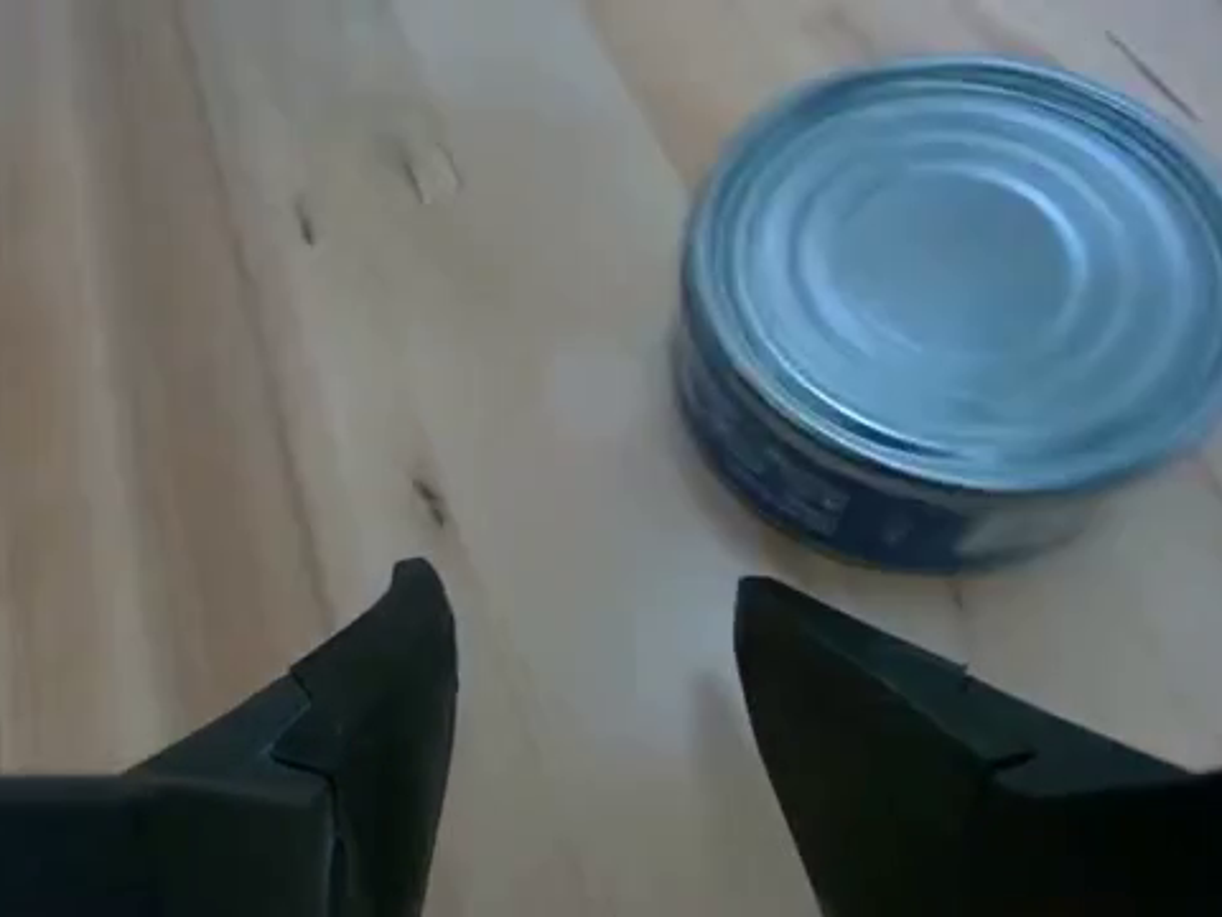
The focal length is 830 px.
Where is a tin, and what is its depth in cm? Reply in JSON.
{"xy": [973, 301], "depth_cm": 11.6}
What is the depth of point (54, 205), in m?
0.202
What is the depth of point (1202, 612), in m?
0.127
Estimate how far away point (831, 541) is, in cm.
13.3
